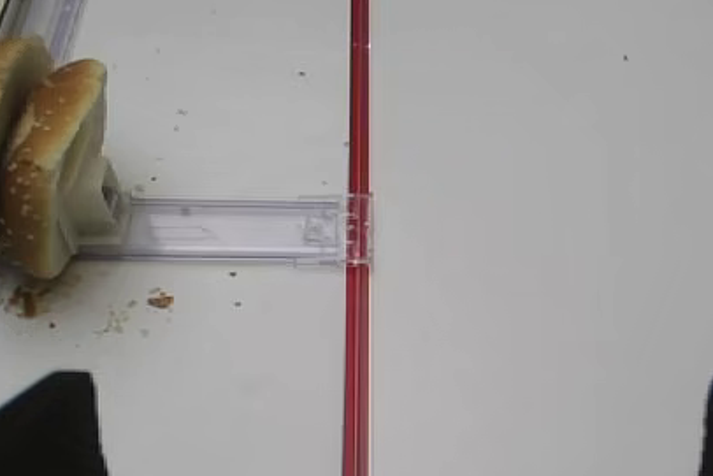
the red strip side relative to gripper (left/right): Left.
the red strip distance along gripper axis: 22.1 cm.
